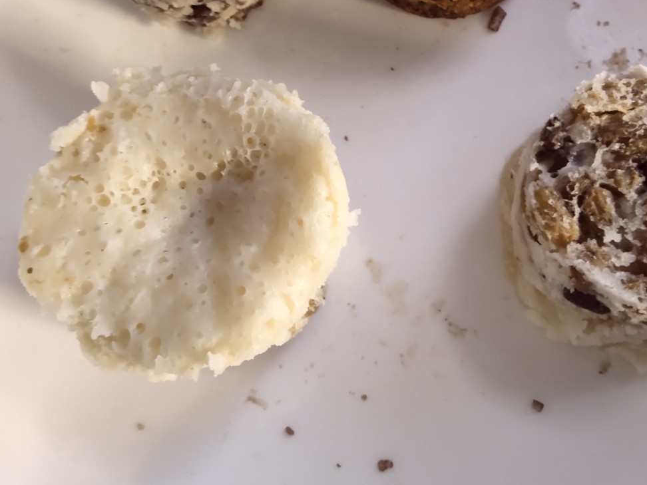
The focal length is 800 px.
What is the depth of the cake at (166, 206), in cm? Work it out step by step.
Endpoints: (21, 221), (354, 219)
Actual size ≈ 6.7 cm
Size in the image = √((354 - 21)² + (221 - 219)²) = 333 px
Depth = focal length · actual size / size in the image = 800 · 6.7 / 333 = 16.1 cm
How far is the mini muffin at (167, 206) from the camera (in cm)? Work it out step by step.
Endpoints: (21, 221), (355, 219)
Actual size ≈ 6.7 cm
Size in the image = √((355 - 21)² + (221 - 219)²) = 334 px
Depth = focal length · actual size / size in the image = 800 · 6.7 / 334 = 16.0 cm
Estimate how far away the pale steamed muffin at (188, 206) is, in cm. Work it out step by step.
Endpoints: (21, 221), (355, 219)
Actual size ≈ 6.7 cm
Size in the image = √((355 - 21)² + (221 - 219)²) = 334 px
Depth = focal length · actual size / size in the image = 800 · 6.7 / 334 = 16.0 cm
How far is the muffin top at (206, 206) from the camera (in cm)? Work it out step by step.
Endpoints: (20, 220), (354, 218)
Actual size ≈ 6.7 cm
Size in the image = √((354 - 20)² + (220 - 218)²) = 334 px
Depth = focal length · actual size / size in the image = 800 · 6.7 / 334 = 16.0 cm
